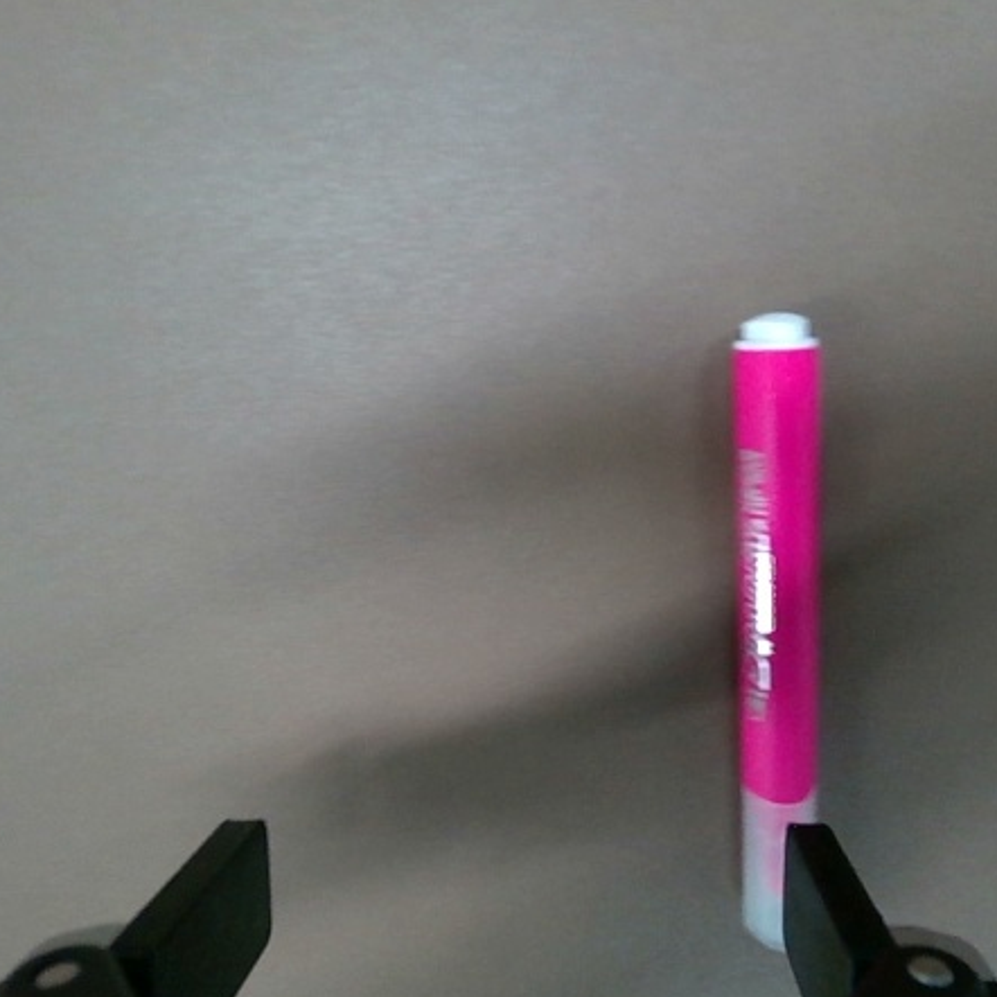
Please state the horizontal and vertical adjustment that aligns the gripper's axis with the pink marker seen at (779, 616).
1: 4.8 centimetres to the left, then 4.2 centimetres up 2: 4.8 centimetres to the left, then 4.2 centimetres down 3: 4.8 centimetres to the right, then 4.2 centimetres down 4: 4.8 centimetres to the right, then 4.2 centimetres up
4

Estimate how much forward motion is left before the fingertips come level with the pink marker seen at (779, 616).
0.8 centimetres

